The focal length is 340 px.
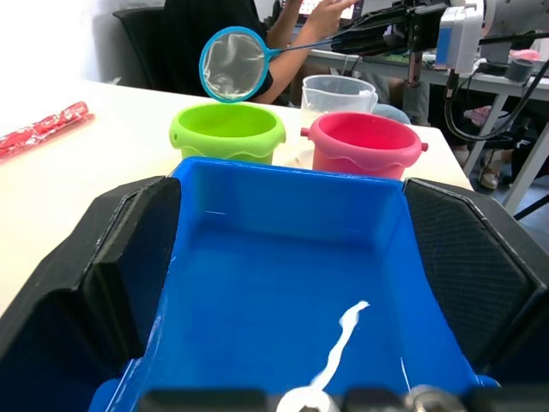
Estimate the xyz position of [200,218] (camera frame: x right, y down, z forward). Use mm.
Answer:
(-69, 13, 323)

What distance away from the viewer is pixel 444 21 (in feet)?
0.962

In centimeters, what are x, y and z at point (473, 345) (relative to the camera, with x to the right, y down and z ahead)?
(4.1, 2.8, 6.7)

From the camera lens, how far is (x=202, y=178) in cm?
30.3

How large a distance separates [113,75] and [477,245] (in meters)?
0.965

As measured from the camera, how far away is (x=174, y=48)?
85.6 cm

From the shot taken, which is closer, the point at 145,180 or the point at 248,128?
the point at 145,180

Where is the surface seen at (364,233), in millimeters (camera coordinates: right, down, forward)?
(84, 26, 309)

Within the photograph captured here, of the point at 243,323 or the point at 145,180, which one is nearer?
the point at 145,180

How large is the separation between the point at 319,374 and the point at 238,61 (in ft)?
1.064

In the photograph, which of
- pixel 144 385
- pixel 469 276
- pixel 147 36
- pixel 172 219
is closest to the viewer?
pixel 469 276

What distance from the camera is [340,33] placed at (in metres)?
0.399

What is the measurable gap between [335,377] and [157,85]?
84.0cm

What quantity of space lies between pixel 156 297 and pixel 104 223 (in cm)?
2.1

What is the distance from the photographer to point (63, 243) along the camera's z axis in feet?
0.196

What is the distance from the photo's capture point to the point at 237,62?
1.245 ft

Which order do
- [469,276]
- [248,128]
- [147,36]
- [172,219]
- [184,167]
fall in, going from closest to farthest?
[469,276] < [172,219] < [184,167] < [248,128] < [147,36]

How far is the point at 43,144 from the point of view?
48.4cm

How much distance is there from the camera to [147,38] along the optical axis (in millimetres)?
834

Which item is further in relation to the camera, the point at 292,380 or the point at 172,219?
the point at 292,380

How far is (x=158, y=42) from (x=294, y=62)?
36.9cm

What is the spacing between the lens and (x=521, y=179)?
1238 mm

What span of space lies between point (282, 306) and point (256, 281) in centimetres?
3.3
